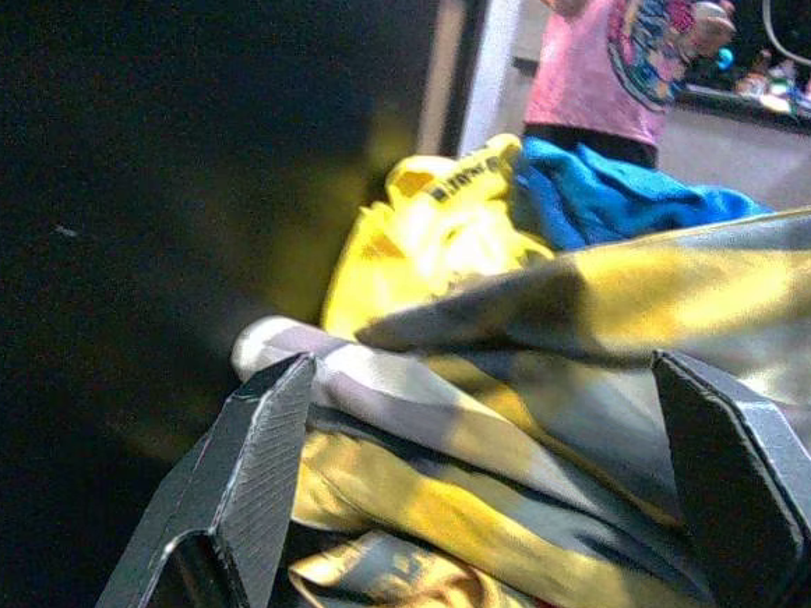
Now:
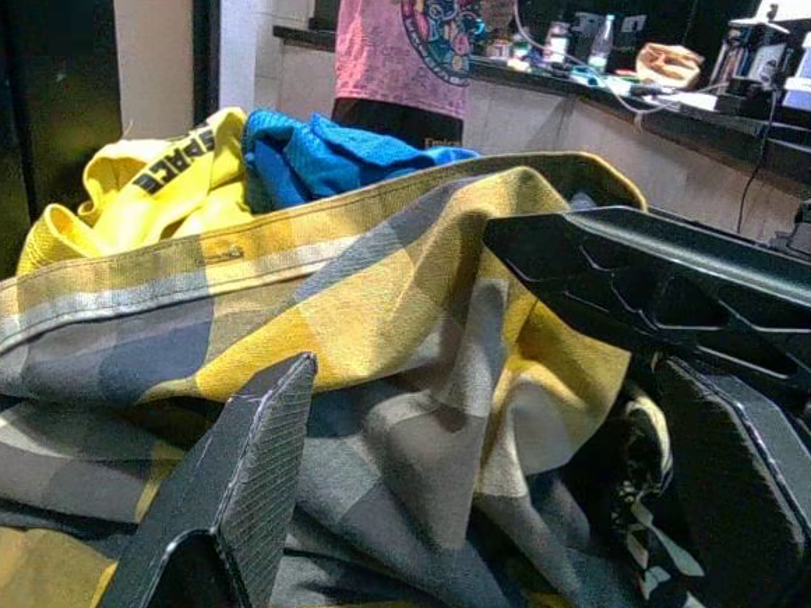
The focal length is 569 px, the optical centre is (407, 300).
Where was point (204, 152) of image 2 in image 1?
[484, 173]
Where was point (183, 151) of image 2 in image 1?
[470, 170]
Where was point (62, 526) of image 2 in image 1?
[383, 443]
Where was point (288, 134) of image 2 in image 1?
[560, 163]
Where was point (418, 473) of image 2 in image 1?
hidden
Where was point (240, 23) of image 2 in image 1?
[495, 56]
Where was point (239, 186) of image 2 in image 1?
[502, 203]
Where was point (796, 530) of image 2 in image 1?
on the gripper
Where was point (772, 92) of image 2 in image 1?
out of view
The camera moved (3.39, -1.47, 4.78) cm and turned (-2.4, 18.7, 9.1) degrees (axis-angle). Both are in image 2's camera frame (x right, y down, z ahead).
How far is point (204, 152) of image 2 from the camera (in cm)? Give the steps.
Same point in image 1: (484, 173)
Lens distortion: small
Without the rotation = (484, 173) rotated by (2.4, -18.7, -9.1) degrees = (273, 150)
Shift in x = 273 − 204 = 69 px
Pixels from centre = 273 − 407 = -134 px
Depth = (focal length × move right − pixels from centre × move ahead) / shift = (569 × 3.39 − (-134) × 4.78) / 69 = (1928.91 − (-640.52)) / 69 = 2569.43 / 69 = 37.2 cm
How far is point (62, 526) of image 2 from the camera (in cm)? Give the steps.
Same point in image 1: (383, 443)
Lens distortion: small
Without the rotation = (383, 443) rotated by (2.4, -18.7, -9.1) degrees = (213, 443)
Shift in x = 213 − 62 = 151 px
Pixels from centre = 213 − 407 = -194 px
Depth = (focal length × move right − pixels from centre × move ahead) / shift = (569 × 3.39 − (-194) × 4.78) / 151 = (1928.91 − (-927.32)) / 151 = 2856.23 / 151 = 18.9 cm
